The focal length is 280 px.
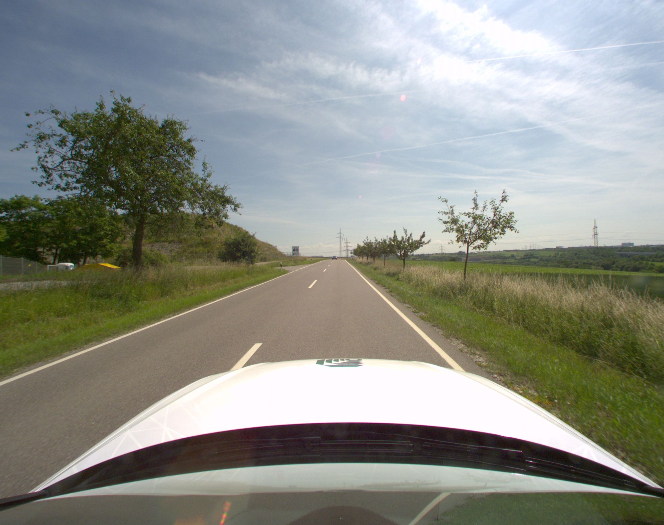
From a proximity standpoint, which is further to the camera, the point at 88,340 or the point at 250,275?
the point at 250,275

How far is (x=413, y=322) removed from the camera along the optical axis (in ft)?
20.5

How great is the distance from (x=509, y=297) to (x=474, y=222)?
535 cm

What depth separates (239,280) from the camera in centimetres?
1805

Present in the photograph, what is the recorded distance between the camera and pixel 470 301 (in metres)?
9.37

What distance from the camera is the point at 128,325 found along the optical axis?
6612 millimetres

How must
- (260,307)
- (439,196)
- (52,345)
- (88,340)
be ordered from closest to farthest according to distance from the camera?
(52,345)
(88,340)
(260,307)
(439,196)

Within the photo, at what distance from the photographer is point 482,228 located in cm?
1144

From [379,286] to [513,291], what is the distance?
6.67 metres

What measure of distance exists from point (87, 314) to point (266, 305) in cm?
476

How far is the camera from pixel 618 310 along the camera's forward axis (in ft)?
17.5

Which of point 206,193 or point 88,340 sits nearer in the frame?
point 88,340

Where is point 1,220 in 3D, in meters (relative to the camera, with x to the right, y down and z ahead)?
(-42.65, -5.36, 36.57)

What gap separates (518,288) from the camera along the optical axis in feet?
24.5

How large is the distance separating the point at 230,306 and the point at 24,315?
4.54 m

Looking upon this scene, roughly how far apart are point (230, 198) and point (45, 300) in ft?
27.8

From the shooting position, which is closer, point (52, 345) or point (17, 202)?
point (52, 345)

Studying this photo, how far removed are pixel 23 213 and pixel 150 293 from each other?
4695 centimetres

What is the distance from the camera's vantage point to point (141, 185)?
9.74m

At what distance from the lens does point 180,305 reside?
8890mm

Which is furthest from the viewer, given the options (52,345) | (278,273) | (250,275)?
(278,273)

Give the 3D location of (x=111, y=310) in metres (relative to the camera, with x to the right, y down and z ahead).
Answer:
(-6.57, 1.40, 8.50)

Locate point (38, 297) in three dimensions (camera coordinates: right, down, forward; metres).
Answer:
(-7.57, 0.87, 7.37)
